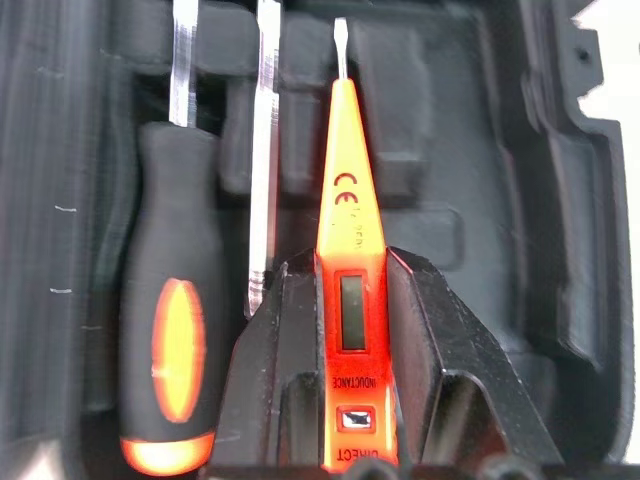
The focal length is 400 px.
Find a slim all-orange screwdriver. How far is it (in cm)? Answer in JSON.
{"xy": [350, 241], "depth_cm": 9.2}
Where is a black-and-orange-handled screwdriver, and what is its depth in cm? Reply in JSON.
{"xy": [178, 369], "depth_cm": 9.0}
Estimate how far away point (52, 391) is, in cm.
8.6
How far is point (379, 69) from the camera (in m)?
0.109
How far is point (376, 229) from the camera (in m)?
0.093
